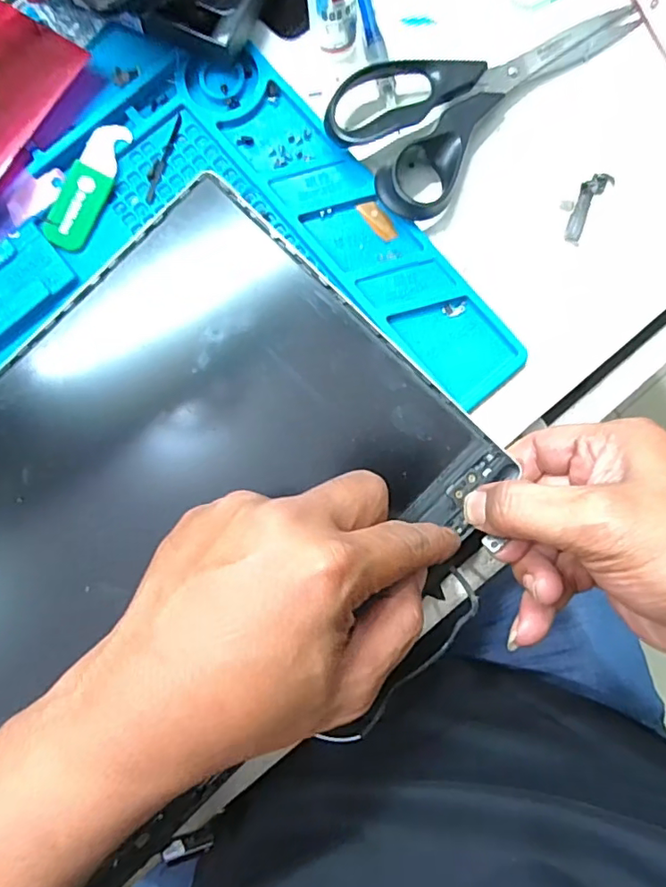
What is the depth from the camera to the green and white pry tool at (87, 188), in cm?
28.8
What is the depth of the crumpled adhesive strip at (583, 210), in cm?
28.5
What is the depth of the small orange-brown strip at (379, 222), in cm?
28.7
